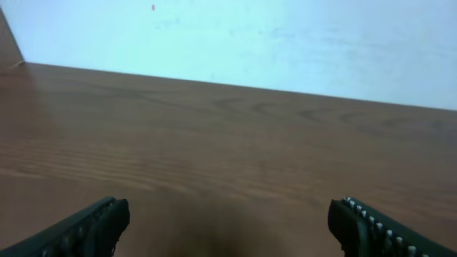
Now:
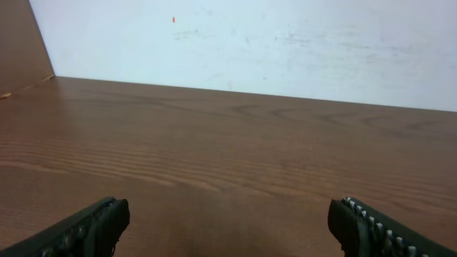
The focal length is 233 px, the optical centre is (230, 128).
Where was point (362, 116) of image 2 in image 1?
[341, 112]
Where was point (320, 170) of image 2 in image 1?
[297, 172]
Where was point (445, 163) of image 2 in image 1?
[411, 162]
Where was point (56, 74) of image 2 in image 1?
[26, 60]
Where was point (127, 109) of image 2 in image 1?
[105, 103]
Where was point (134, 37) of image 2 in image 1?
[110, 24]
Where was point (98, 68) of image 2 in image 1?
[73, 56]
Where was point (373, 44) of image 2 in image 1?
[355, 41]
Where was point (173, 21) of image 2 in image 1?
[153, 8]
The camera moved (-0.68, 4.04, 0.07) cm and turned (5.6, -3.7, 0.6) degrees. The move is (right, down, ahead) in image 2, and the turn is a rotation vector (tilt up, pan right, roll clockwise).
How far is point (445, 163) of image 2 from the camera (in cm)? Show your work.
Match in image 1: (411, 162)
Lens distortion: small
With the camera's turn undone = (411, 162) rotated by (-5.6, 3.7, -0.6) degrees = (441, 186)
Shift in y = 186 − 163 = 23 px
Pixels from centre = 186 − 128 = 58 px
Depth = (focal length × move down − pixels from centre × move ahead) / shift = (233 × 4.04 − 58 × 0.07) / 23 = (941.32 − 4.06) / 23 = 937.26 / 23 = 40.8 cm
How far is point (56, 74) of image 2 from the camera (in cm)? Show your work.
Match in image 1: (26, 60)
Lens distortion: small
With the camera's turn undone = (26, 60) rotated by (-5.6, 3.7, -0.6) degrees = (55, 89)
Shift in y = 89 − 74 = 15 px
Pixels from centre = 89 − 128 = -39 px
Depth = (focal length × move down − pixels from centre × move ahead) / shift = (233 × 4.04 − (-39) × 0.07) / 15 = (941.32 − (-2.73)) / 15 = 944.05 / 15 = 62.9 cm
